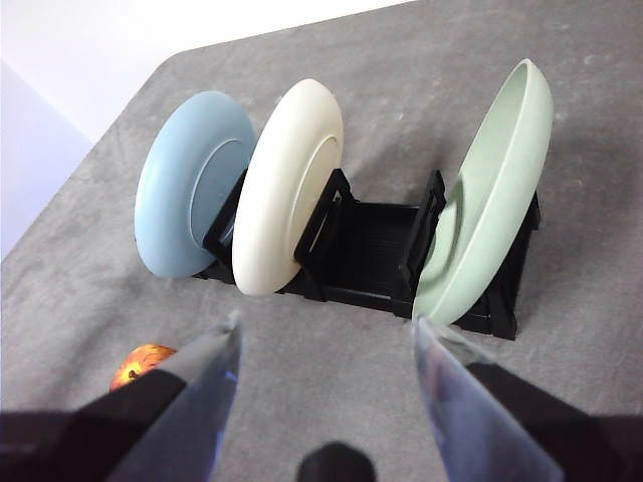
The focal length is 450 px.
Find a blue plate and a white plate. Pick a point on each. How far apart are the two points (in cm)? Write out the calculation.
Blue plate: pixel (202, 150), depth ≈ 42.8 cm
White plate: pixel (297, 151), depth ≈ 33.1 cm
Offset across the image ≈ 9.9 cm
Depth offset = 42.8 - 33.1 = 9.7 cm
Total distance = √(offset across the image² + depth offset²) = √(9.9² + 9.7²) = 13.9 cm
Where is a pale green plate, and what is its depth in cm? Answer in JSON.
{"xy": [489, 198], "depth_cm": 23.6}
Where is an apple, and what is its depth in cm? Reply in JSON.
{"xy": [144, 358], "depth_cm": 45.1}
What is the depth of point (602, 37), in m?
0.495
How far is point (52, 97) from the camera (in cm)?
110.6
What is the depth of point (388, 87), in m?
0.611
